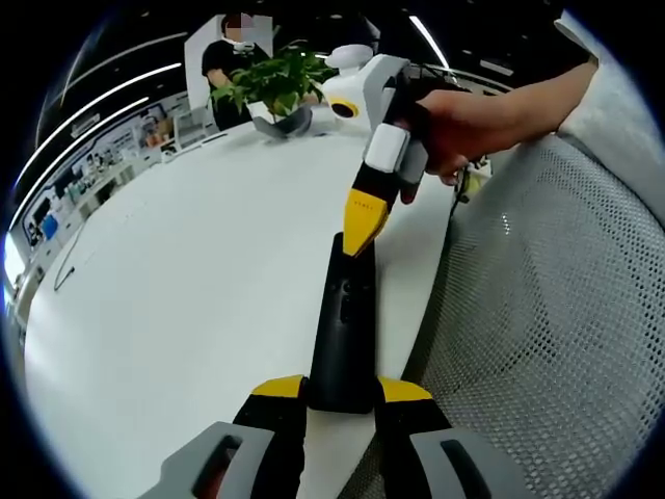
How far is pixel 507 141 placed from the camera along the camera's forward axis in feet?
0.426

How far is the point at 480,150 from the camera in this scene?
14.4 centimetres

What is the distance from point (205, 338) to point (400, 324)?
0.148m

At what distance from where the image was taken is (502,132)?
124mm

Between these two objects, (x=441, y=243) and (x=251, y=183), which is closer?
(x=441, y=243)

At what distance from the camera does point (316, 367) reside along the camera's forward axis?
0.117 metres

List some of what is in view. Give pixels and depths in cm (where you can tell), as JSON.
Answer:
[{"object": "black remote control", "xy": [343, 312], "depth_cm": 13.8}, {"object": "potted green plant", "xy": [275, 83]}, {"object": "white table", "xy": [187, 291], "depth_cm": 17.0}, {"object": "person", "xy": [234, 57]}, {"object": "thin cable", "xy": [72, 269]}]

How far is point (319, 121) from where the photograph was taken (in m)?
0.721

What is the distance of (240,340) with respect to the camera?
14.0 cm

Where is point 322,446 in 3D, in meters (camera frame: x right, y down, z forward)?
(-0.012, 0.101, 0.094)

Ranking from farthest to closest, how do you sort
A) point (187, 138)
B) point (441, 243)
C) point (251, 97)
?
1. point (187, 138)
2. point (251, 97)
3. point (441, 243)

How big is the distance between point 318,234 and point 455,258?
0.140 meters

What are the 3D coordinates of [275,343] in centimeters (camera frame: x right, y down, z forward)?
(-4.7, 5.2, 14.0)

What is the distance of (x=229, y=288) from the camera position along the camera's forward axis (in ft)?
0.566

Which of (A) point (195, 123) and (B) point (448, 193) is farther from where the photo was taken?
(A) point (195, 123)

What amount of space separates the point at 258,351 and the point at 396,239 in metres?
0.161

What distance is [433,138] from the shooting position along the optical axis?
0.470ft

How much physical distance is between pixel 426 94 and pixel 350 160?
258mm
